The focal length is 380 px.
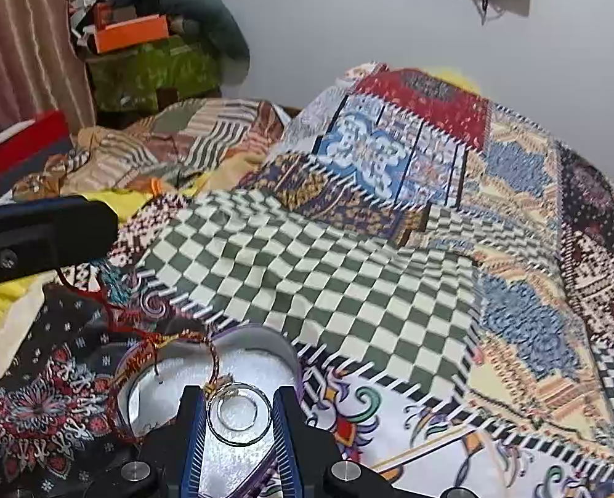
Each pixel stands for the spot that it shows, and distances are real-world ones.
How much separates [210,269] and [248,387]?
115mm

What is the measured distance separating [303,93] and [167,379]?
1.568 metres

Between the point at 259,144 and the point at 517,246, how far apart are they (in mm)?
682

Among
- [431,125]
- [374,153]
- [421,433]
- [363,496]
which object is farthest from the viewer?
[431,125]

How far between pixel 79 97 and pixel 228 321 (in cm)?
168.2

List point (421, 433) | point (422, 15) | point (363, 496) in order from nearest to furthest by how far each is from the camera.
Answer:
point (363, 496) < point (421, 433) < point (422, 15)

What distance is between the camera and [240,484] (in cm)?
14.4

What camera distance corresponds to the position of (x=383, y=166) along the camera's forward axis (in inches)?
20.72

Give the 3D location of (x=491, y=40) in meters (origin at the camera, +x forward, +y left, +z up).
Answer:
(1.071, -0.670, 0.737)

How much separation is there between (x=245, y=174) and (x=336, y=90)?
24.0 cm

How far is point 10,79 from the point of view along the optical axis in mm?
1172

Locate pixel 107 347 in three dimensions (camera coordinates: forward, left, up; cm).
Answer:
(21.8, 12.9, -6.2)

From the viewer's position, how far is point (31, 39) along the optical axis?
1.151 m

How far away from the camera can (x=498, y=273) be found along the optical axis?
0.338 meters

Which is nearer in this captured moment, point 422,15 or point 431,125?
point 431,125

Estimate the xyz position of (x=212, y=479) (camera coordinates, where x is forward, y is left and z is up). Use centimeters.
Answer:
(14.7, 4.0, -10.5)

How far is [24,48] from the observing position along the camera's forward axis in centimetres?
115.1

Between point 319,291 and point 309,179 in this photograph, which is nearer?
point 319,291

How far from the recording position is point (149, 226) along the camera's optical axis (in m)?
0.341

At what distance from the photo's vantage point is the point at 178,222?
29.8 centimetres

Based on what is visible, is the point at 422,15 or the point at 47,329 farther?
the point at 422,15

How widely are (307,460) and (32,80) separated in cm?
183.3

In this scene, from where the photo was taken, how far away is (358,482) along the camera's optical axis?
70 millimetres
